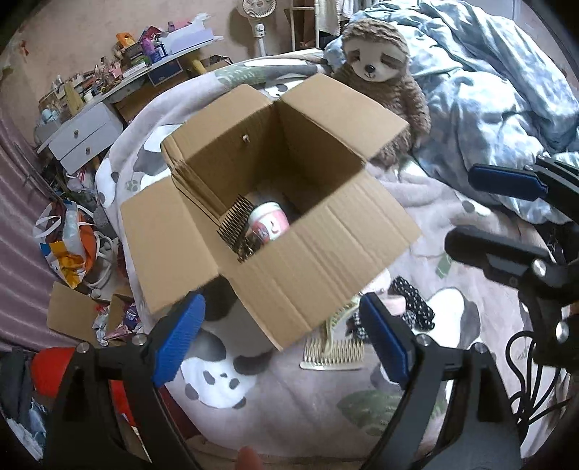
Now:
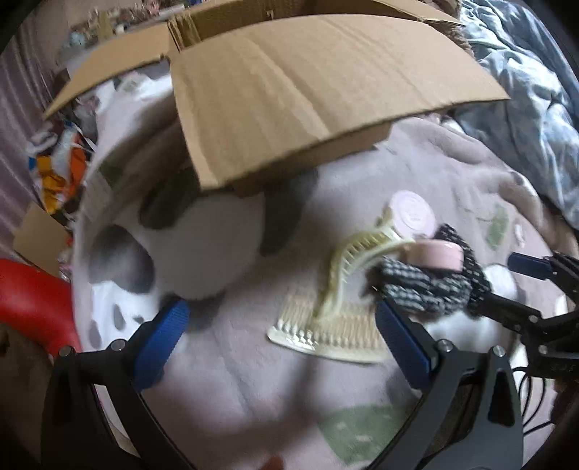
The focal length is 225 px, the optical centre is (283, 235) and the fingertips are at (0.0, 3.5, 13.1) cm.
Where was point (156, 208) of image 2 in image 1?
[211, 306]
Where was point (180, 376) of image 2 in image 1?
[256, 399]
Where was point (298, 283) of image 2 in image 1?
[311, 337]
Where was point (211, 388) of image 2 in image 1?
[275, 400]
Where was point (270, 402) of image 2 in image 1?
[309, 399]
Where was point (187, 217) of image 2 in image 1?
[235, 309]
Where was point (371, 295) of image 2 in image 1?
[351, 333]
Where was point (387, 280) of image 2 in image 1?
[358, 326]
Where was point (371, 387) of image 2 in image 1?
[362, 381]
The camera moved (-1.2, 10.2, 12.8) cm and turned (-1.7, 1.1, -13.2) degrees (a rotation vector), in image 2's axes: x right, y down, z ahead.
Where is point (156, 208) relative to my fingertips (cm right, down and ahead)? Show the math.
In image 1: (211, 306)
Lens distortion: too large to triangulate
Estimated depth: about 20.8 cm
Right of the camera: about -13.4 cm
Down from the camera: about -2.8 cm
From the fingertips = (right, down, depth) - fingertips = (-13.4, -2.8, 20.8) - (0.0, 3.5, 13.1) = (-13.4, -6.3, 7.7) cm
If I closed now, would that point be between the fingertips? no
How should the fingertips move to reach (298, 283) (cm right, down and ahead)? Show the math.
In image 1: (311, 337)
Lens distortion: too large to triangulate
Estimated depth: about 17.4 cm
Right of the camera = (x - centre x) * depth / focal length = (298 - 283) * 17.4 / 225 = 1.2 cm
Down from the camera = (y - centre y) * depth / focal length = (283 - 235) * 17.4 / 225 = 3.7 cm
From the fingertips = (right, down, depth) - fingertips = (1.2, 3.7, 17.4) - (0.0, 3.5, 13.1) = (1.2, 0.2, 4.3) cm
If I closed now, would that point be between the fingertips? no
